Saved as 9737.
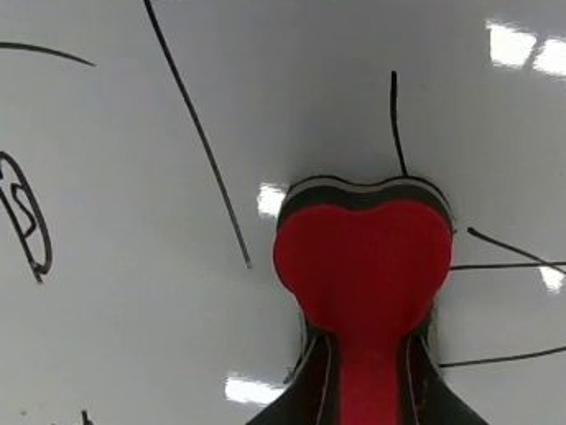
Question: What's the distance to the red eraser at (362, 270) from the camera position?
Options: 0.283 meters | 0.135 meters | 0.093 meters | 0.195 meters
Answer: 0.135 meters

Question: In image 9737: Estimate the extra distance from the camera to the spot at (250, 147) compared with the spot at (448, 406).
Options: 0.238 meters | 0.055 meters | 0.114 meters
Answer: 0.055 meters

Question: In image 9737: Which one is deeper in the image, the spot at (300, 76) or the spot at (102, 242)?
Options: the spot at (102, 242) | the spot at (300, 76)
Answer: the spot at (102, 242)

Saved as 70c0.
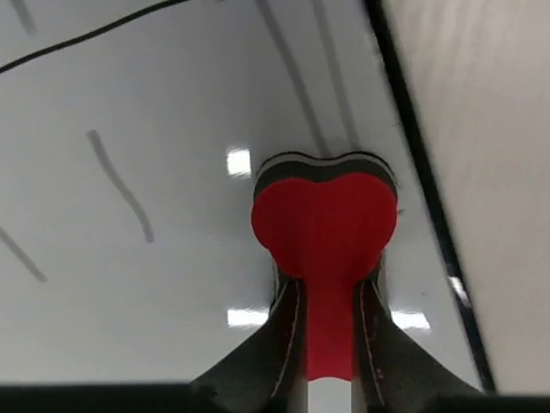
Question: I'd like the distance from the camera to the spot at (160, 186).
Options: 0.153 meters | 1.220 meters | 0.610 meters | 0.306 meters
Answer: 0.153 meters

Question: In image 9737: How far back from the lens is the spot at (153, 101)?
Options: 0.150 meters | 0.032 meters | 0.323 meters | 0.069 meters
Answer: 0.150 meters

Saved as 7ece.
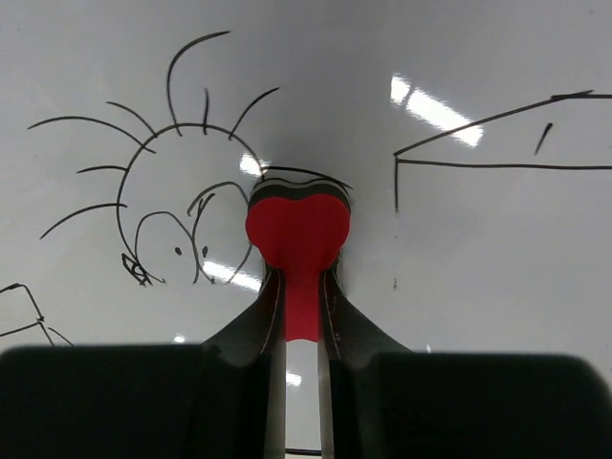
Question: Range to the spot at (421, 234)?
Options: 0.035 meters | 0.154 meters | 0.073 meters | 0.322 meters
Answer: 0.154 meters

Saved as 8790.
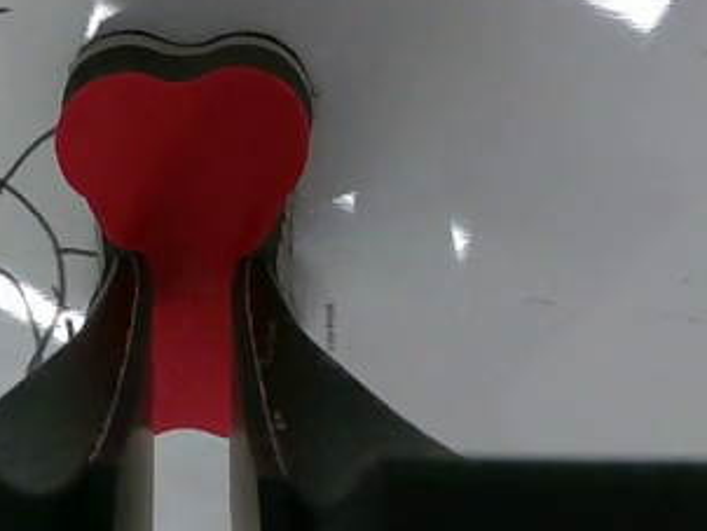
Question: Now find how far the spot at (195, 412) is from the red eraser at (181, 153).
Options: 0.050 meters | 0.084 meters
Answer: 0.050 meters

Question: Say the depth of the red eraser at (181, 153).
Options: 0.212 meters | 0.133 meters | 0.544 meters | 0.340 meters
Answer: 0.133 meters

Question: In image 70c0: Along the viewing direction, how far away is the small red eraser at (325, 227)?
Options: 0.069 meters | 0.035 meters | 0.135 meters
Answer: 0.135 meters

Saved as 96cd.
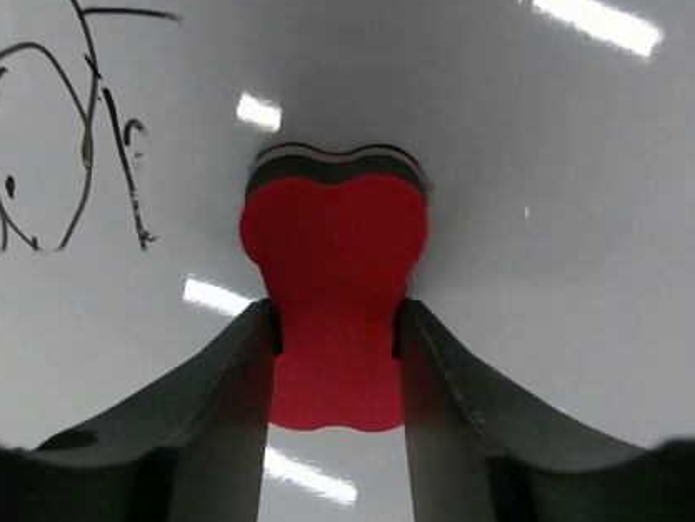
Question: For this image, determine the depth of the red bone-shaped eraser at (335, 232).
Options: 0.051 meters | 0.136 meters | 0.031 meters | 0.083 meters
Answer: 0.136 meters

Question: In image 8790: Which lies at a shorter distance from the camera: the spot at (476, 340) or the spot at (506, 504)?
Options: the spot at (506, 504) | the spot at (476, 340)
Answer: the spot at (506, 504)

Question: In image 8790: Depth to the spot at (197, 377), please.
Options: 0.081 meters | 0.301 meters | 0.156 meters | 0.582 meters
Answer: 0.156 meters

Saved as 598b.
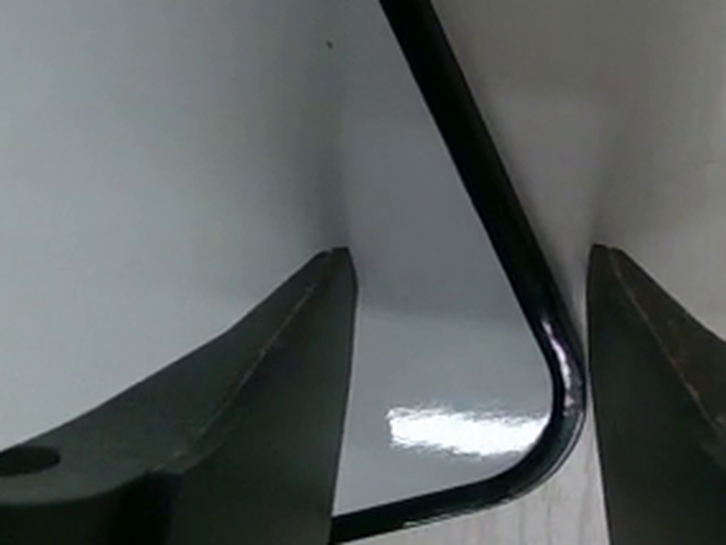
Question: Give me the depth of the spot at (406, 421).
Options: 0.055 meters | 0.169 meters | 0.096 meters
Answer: 0.169 meters

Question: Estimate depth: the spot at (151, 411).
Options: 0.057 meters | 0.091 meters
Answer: 0.091 meters

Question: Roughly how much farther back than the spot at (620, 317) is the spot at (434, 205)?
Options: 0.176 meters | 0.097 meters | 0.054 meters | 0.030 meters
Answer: 0.030 meters

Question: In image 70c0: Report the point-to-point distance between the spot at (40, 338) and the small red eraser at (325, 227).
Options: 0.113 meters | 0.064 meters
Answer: 0.113 meters

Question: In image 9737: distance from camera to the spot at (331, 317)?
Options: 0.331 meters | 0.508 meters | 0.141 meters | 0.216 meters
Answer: 0.141 meters

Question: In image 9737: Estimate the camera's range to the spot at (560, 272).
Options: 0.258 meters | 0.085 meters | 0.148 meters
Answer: 0.148 meters

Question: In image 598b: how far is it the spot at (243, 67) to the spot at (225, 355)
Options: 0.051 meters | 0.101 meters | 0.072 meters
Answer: 0.051 meters

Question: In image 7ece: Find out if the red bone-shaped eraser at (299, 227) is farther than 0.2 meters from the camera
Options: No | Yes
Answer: No

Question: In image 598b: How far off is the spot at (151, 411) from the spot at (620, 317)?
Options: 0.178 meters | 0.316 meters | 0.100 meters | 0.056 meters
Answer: 0.056 meters

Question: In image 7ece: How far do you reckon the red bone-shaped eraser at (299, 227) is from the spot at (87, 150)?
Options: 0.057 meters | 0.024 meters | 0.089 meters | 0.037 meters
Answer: 0.089 meters

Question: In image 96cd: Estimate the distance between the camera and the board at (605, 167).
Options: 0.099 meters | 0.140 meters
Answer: 0.140 meters

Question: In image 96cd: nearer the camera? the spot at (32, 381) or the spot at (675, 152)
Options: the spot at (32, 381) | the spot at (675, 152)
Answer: the spot at (675, 152)

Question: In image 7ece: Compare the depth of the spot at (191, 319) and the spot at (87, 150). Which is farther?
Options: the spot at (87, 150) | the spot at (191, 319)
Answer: the spot at (191, 319)

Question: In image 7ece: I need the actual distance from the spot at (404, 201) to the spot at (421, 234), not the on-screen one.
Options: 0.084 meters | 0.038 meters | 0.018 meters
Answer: 0.018 meters

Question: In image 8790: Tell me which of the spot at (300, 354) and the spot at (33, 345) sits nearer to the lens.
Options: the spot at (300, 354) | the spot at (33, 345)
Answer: the spot at (300, 354)

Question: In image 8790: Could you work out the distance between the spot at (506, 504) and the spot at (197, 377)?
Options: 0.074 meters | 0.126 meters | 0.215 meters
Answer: 0.126 meters

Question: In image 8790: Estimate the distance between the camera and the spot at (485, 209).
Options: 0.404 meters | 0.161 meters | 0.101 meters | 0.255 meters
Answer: 0.161 meters

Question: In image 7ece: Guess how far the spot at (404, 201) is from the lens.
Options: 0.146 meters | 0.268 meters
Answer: 0.146 meters

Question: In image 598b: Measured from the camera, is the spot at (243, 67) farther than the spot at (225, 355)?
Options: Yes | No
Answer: Yes

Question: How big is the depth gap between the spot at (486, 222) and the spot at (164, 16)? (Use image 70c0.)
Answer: 0.021 meters

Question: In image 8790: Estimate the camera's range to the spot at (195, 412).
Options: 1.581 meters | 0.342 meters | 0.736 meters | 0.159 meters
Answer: 0.159 meters

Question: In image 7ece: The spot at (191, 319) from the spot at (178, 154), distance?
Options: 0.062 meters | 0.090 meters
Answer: 0.090 meters

